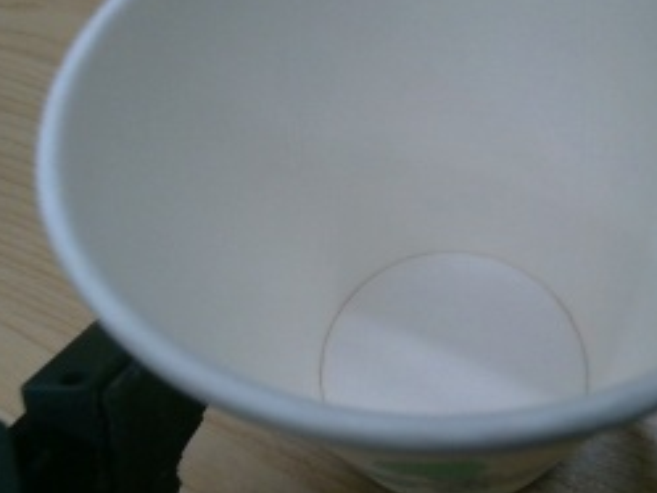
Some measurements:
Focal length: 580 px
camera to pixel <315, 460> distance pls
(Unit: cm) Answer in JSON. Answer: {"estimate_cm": 11.3}
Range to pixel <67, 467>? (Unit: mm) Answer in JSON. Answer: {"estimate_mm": 64}
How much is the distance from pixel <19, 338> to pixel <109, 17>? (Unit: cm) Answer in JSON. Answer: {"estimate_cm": 10.5}
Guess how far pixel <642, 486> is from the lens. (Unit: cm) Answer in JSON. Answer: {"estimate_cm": 9.8}
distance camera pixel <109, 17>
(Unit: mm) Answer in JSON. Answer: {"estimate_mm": 64}
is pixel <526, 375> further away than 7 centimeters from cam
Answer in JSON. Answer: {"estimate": true}
